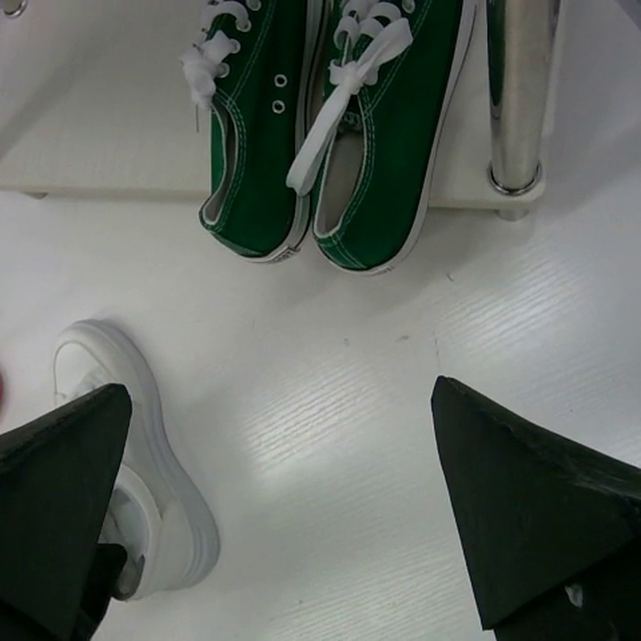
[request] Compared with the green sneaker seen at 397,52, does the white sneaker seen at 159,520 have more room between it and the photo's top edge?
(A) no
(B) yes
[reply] (B) yes
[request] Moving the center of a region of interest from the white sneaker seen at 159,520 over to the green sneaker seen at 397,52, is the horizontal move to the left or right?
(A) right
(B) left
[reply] (A) right
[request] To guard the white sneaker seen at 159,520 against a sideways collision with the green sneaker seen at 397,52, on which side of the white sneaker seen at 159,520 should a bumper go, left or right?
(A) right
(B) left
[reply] (A) right
